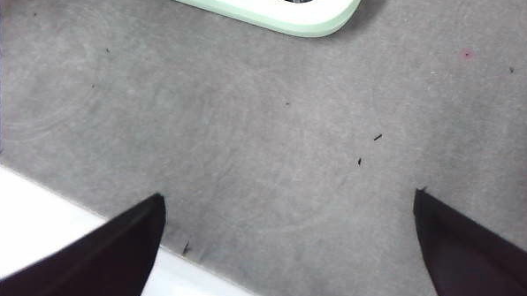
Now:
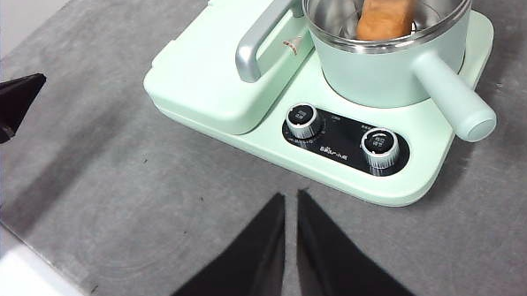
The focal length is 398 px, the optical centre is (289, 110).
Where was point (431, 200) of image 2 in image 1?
[354, 29]
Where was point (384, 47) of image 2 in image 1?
out of view
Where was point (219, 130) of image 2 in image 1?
out of view
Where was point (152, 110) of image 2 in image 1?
out of view
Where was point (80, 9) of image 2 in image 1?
out of view
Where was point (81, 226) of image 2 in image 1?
out of view
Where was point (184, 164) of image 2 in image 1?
[81, 14]
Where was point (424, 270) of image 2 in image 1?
[346, 97]
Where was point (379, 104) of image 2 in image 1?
out of view
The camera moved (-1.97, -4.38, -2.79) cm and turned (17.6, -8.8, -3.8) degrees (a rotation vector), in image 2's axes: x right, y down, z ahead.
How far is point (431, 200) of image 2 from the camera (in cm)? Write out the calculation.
Same point in image 1: (354, 29)
Lens distortion: small
Corrected for the turn = (354, 29) rotated by (-17.6, 8.8, 3.8) degrees = (419, 159)
Parallax in y = 159 - 200 = -41 px
Pixels from centre = 159 - 110 = 49 px
Depth = (focal length * move down - pixels from centre * move ahead) / parallax = (398 * (-4.38) - 49 * (-2.79)) / (-41) = (-1743.24 - (-136.71)) / (-41) = -1606.53 / (-41) = 39.2 cm
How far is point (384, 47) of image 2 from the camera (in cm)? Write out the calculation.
Same point in image 1: out of view, so can't triangulate
Depth by eye: about 34.3 cm
